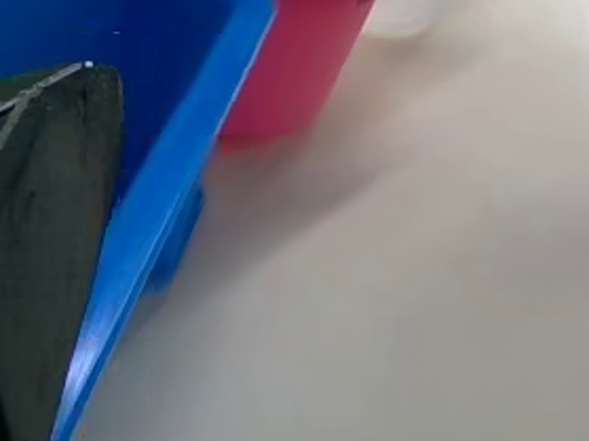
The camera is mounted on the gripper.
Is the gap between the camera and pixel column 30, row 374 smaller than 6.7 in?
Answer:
Yes
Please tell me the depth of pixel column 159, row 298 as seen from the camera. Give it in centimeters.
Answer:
24.8 cm
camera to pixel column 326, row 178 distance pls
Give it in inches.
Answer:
12.1 in
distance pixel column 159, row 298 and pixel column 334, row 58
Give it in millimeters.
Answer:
94 mm
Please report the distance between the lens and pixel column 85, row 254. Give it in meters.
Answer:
0.088 m
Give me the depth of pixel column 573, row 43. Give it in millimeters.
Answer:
448 mm
